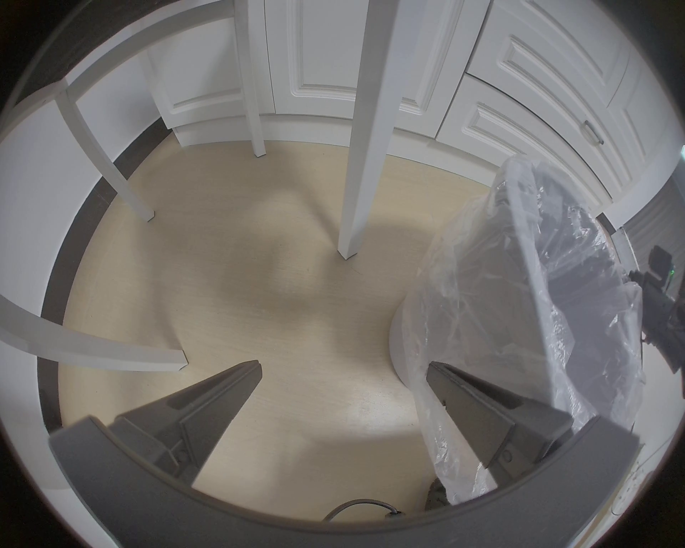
how far away is pixel (323, 104) from the camera in this shot
A rough figure will do.
=> About 330 mm.
How far into the scene is pixel (308, 209), counting from the camera? A rough figure will do.
=> That's 346 mm.
Length of the straight line joining pixel (394, 405) and pixel (323, 104)? A rough figure will do.
=> Roughly 602 mm in a straight line.
Is pixel (362, 302) out past 200 mm from the camera? Write 1 for yes and 0 for no.
=> 1
Measure the straight-line distance from pixel (232, 217) to pixel (362, 302). A rough figure will do.
=> roughly 298 mm
Find the distance between pixel (196, 309) and pixel (337, 155). A rough figure will do.
=> 465 mm or so.
How far away from the viewer does pixel (232, 217) sit? A rough figure will do.
=> The depth is 328 mm.
